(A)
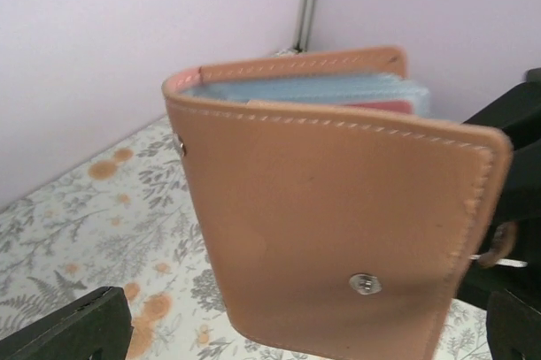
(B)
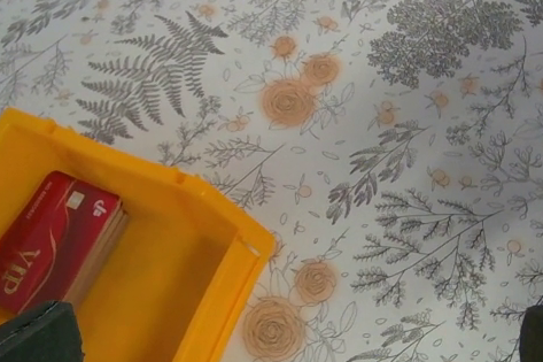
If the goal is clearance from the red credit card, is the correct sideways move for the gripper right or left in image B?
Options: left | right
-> right
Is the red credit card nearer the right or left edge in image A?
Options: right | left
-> right
